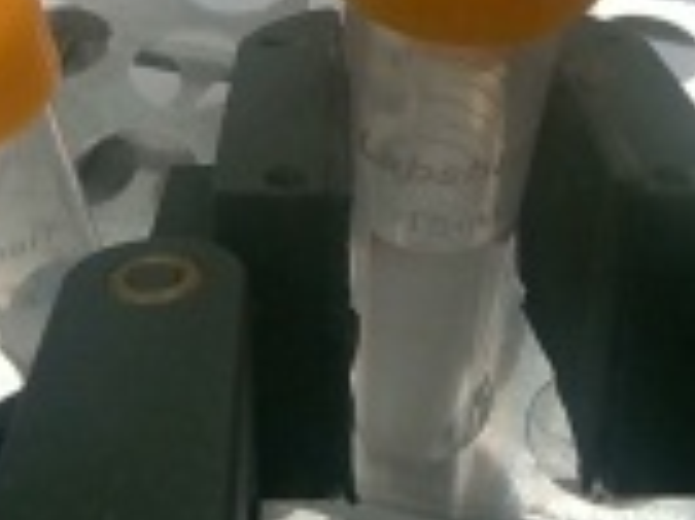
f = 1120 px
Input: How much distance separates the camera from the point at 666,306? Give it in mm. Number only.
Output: 79
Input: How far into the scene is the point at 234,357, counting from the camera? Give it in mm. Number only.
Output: 67
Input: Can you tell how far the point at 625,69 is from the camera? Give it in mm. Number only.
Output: 90
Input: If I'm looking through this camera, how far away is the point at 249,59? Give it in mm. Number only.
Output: 93
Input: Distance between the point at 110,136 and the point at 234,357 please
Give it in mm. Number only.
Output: 105
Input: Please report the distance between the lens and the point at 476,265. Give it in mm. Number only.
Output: 94
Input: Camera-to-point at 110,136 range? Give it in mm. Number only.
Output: 165
